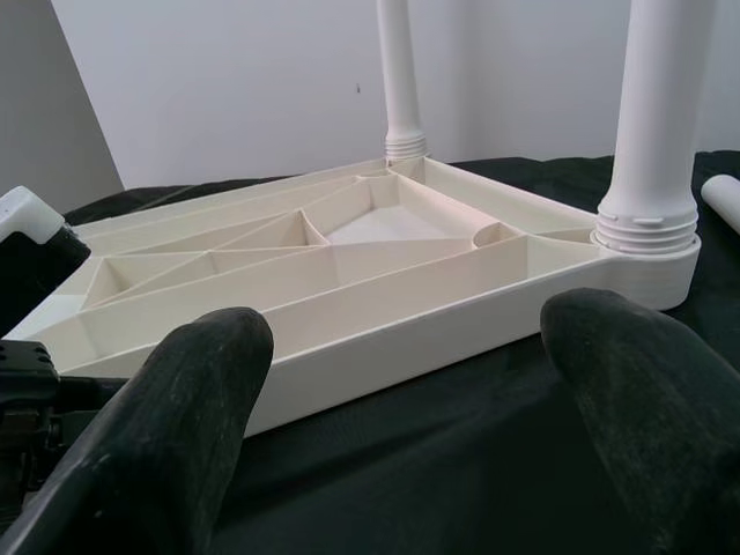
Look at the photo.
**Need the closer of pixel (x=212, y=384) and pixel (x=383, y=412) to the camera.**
pixel (x=212, y=384)

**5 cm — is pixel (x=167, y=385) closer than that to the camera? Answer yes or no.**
No.

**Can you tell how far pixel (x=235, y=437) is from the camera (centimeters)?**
8.2

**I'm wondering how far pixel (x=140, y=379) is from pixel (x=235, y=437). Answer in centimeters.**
2.3

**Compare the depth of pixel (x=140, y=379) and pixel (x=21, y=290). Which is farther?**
pixel (x=21, y=290)

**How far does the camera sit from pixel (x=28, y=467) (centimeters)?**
16.1

